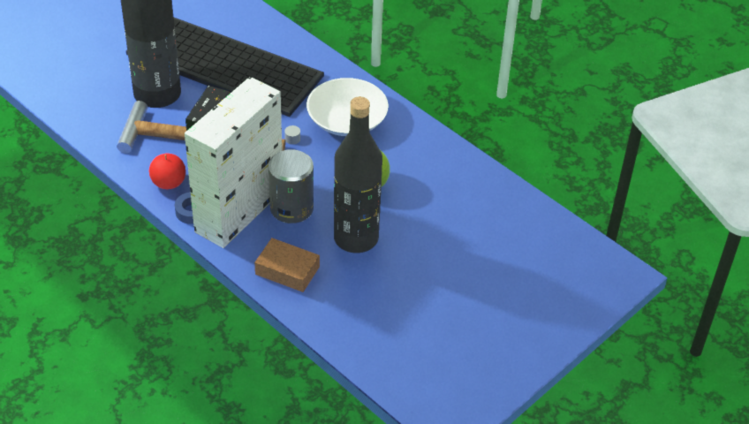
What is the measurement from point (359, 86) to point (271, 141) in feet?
1.063

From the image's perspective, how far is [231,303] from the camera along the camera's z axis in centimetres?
325.7

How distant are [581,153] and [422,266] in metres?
1.551

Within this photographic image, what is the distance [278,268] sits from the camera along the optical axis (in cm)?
214.9

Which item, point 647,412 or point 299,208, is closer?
point 299,208

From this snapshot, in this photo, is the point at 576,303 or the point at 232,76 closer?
the point at 576,303

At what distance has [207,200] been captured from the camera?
7.070 ft

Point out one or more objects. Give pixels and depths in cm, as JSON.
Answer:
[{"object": "box", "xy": [287, 264], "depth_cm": 215.6}, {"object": "cylinder", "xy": [292, 134], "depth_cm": 237.9}]

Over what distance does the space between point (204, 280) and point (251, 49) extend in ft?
3.017

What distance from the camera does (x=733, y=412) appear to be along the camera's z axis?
10.101 ft

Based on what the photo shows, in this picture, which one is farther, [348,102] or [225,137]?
[348,102]

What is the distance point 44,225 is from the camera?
11.198ft

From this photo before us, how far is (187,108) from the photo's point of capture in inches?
96.40

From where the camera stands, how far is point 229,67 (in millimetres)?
2503

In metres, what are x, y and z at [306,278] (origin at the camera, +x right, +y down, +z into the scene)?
(-0.109, 0.107, 2.150)

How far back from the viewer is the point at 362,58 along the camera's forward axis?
3898mm

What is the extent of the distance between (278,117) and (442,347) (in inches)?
18.09

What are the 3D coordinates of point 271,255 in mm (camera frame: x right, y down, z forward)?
(-167, 71, 2167)
